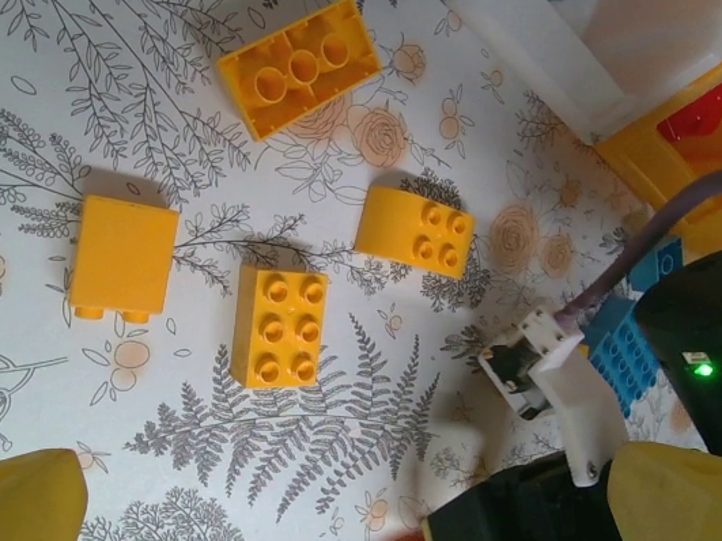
Work out how far the surface at column 94, row 336 is from the camera's viewpoint.
=> 191 millimeters
Tell me the distance between the surface at column 622, row 137 and the surface at column 272, row 6.
=> 193 millimeters
Please give distance of the surface at column 487, row 330 from the surface at column 94, row 336.
=> 206 millimeters
Quick one: the surface at column 622, row 137 or the surface at column 272, row 6, which is farther out from the camera?
=> The surface at column 622, row 137
